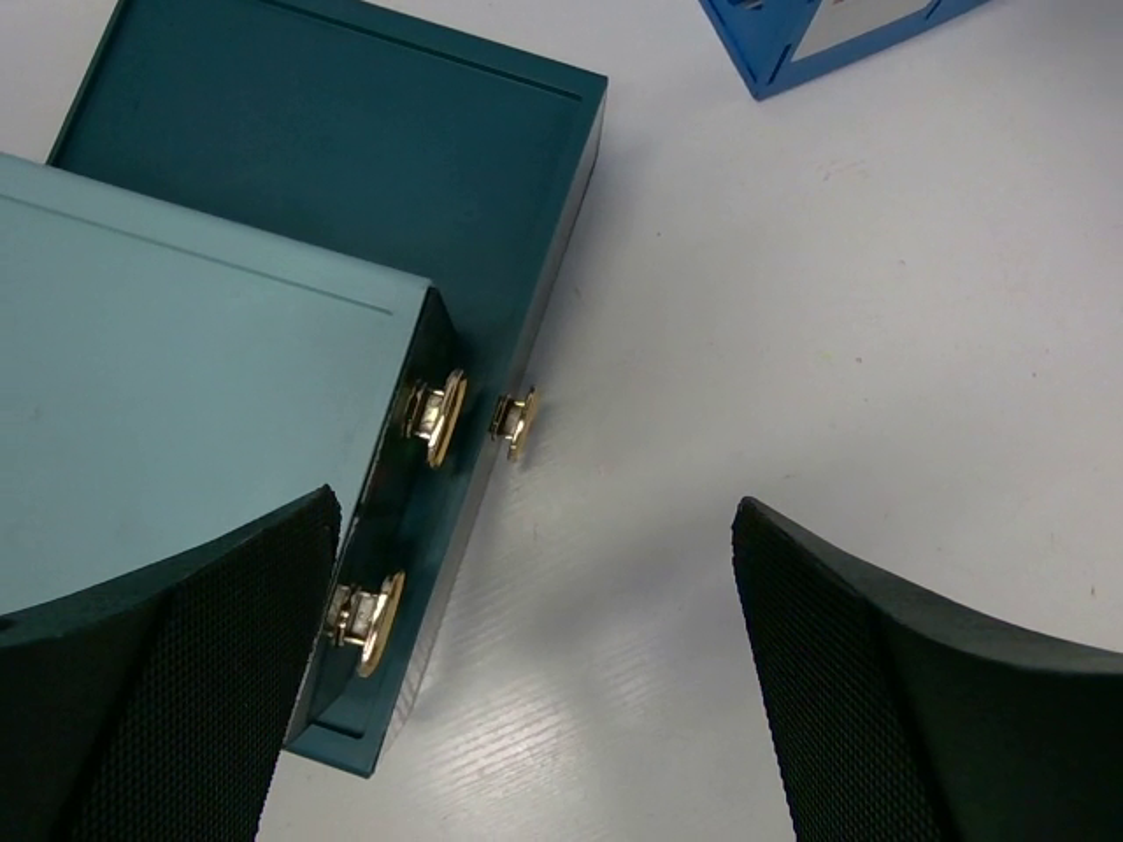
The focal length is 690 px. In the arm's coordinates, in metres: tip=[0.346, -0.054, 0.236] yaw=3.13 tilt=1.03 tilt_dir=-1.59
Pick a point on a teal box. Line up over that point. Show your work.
Teal box: pixel (348, 127)
Going straight down, the gripper lands at: (551, 521)
Error right in the picture ≈ -0.094 m
Error up in the picture ≈ 0.180 m
Picture right, in the arm's axes = (cos(yaw), sin(yaw)) = (cos(3.13), sin(3.13)) = (-1.000, 0.012)
Picture up, in the arm's axes = (-sin(yaw), cos(yaw)) = (-0.012, -1.000)
Move = error right * picture right + error up * picture up = -0.094 * (-1.000, 0.012) + 0.180 * (-0.012, -1.000) = (0.092, -0.181) m
New position = tip + move = (0.346, -0.054) + (0.092, -0.181) = (0.438, -0.235) m
Length of the move = sqrt(0.092^2 + (-0.181)^2) = 0.203 m
Lined up already (within 0.02 m)? 0.203 >= 0.02, so no
